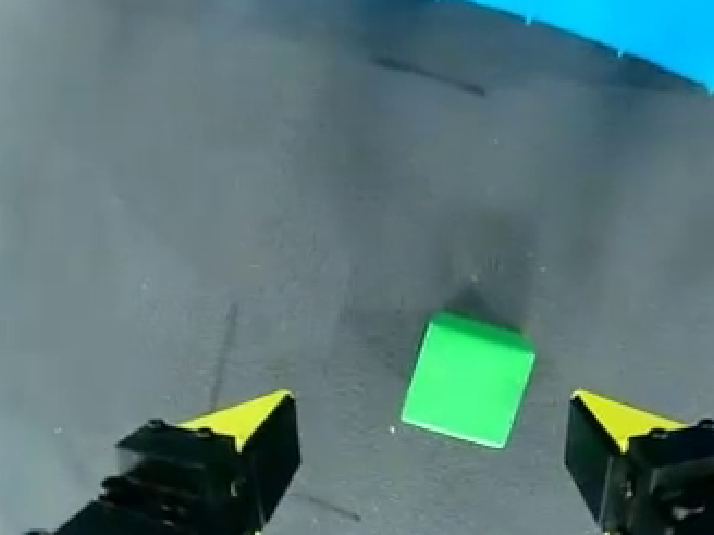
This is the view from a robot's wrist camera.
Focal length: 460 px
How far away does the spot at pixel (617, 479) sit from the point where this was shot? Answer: The spot at pixel (617, 479) sits about 0.075 m away.
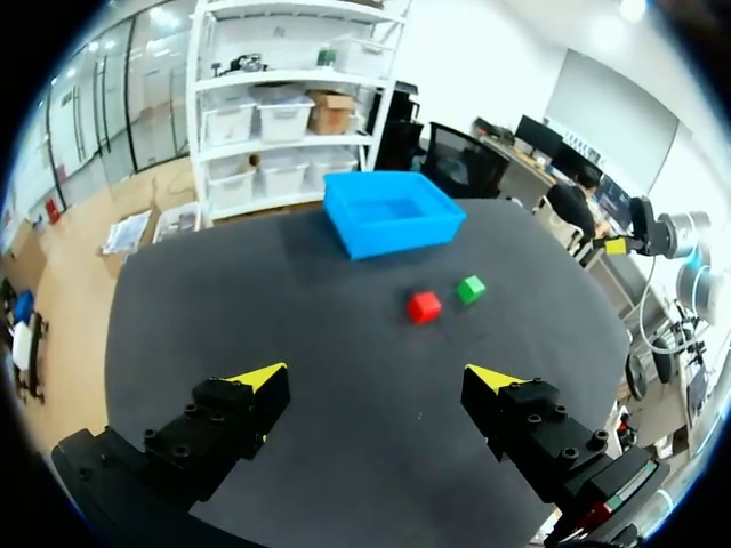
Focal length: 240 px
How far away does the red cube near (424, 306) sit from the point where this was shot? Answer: The red cube near (424, 306) sits about 0.311 m away.
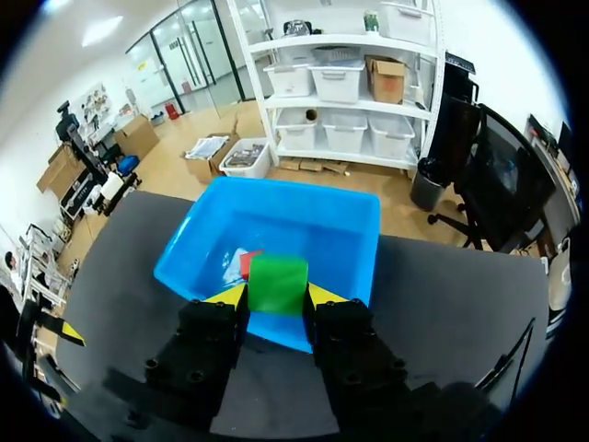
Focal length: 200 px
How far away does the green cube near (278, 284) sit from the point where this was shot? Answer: The green cube near (278, 284) sits about 0.104 m away.
